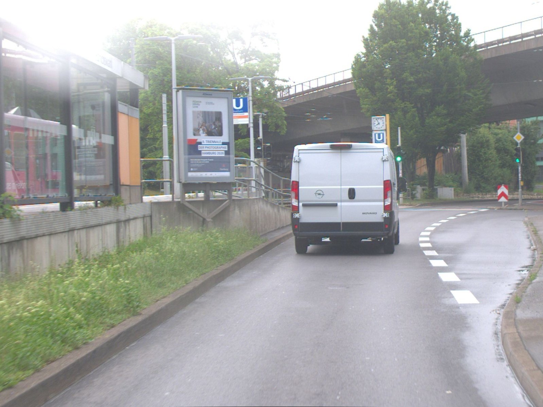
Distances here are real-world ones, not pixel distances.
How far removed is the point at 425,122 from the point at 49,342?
5435 centimetres

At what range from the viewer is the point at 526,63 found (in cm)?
7416

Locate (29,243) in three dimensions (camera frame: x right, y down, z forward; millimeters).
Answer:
(-3033, 501, 14574)

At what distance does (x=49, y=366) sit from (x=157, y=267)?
6.75 meters

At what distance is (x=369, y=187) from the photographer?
22.3 metres

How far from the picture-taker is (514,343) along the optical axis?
10111 mm

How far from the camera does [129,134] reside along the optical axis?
21762mm

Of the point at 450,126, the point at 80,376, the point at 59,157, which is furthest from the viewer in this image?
the point at 450,126

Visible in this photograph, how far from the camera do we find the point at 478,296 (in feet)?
48.4

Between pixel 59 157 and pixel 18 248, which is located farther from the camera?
pixel 59 157

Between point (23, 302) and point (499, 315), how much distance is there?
5.23m

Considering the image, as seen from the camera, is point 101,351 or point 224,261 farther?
point 224,261

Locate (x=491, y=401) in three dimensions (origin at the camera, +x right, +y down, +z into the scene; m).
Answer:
(1.52, 1.36, 8.04)

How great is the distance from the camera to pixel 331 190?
22377 millimetres

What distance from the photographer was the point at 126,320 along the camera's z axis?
1126cm

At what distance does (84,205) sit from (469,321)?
24.7 feet

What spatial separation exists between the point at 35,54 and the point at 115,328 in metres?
8.12

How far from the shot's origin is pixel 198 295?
14.4 metres

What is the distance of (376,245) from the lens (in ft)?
75.4

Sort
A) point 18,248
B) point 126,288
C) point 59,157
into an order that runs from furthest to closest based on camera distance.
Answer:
point 59,157 > point 18,248 > point 126,288

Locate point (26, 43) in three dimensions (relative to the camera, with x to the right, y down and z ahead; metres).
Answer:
(-3.23, -2.09, 15.33)

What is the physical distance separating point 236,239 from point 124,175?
240 centimetres

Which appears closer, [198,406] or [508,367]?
[198,406]
